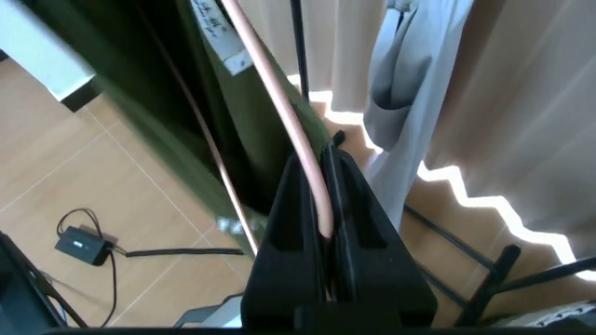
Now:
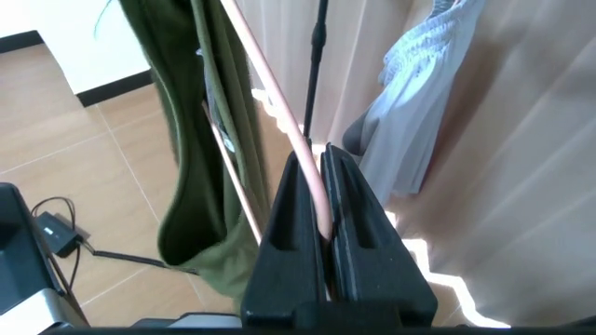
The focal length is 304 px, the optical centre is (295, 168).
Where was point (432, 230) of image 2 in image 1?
[464, 154]
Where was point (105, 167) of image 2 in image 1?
[112, 168]
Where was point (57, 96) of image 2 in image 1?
[46, 107]
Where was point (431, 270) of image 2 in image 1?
[469, 195]
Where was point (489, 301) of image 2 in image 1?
[537, 216]
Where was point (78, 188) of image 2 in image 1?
[93, 195]
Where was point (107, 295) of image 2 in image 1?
[151, 291]
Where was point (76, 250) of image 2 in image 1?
[110, 256]
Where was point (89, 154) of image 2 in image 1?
[93, 159]
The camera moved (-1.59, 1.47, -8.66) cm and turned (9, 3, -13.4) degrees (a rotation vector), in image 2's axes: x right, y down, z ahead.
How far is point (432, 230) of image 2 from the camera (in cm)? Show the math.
In image 1: (464, 154)
Lens distortion: small
With the camera's turn undone = (464, 154) rotated by (-9, -3, 13.4) degrees = (439, 239)
Shift in y = 239 - 230 = 9 px, too small to triangulate
Depth ≈ 108.7 cm
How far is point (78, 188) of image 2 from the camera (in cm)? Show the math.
In image 1: (93, 195)
Lens distortion: small
With the camera's turn undone = (93, 195) rotated by (-9, -3, 13.4) degrees = (60, 193)
Shift in x = 60 - 78 = -18 px
Pixels from centre = 60 - 295 = -235 px
Depth = (focal length × move right - pixels from centre × move ahead) / shift = (304 × (-1.59) - (-235) × (-8.66)) / (-18) = (-483.36 - 2035.1) / (-18) = -2518.46 / (-18) = 139.9 cm
